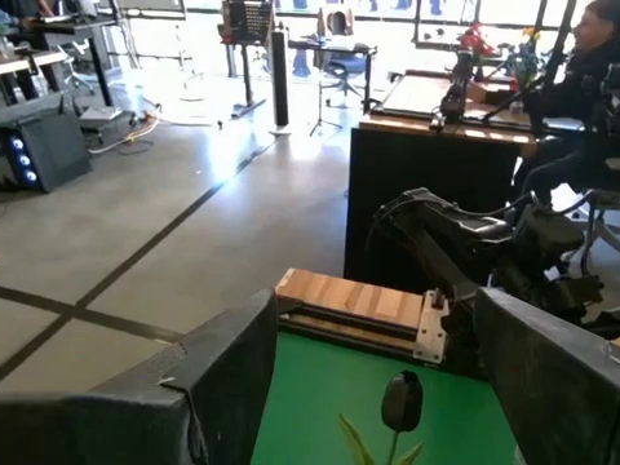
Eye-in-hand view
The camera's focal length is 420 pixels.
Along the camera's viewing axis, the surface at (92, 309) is 206.7 cm out.
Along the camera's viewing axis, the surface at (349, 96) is 466.8 cm out.
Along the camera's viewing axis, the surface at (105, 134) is 387.7 cm out.
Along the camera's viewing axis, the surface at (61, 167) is 315.9 cm out.
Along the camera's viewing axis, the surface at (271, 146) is 375.3 cm out.
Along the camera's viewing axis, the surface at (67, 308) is 207.6 cm out.
